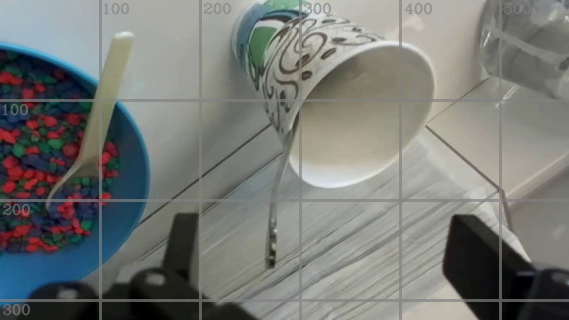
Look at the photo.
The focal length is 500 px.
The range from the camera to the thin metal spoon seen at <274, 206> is 0.373 meters.
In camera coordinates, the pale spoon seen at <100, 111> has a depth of 0.242 meters.
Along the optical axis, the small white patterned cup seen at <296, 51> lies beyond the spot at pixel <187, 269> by 0.143 meters.
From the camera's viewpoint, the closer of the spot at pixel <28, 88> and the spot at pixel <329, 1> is the spot at pixel <28, 88>.
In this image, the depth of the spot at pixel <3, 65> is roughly 0.236 meters.
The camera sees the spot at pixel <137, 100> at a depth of 0.328 meters.
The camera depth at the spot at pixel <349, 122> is 0.319 meters.
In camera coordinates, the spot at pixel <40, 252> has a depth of 0.314 meters.
